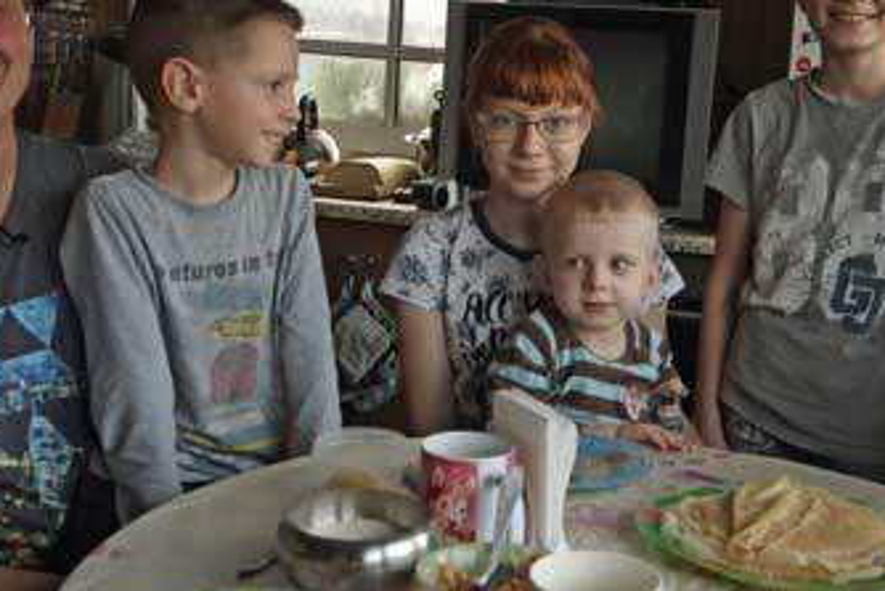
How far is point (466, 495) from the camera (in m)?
0.977
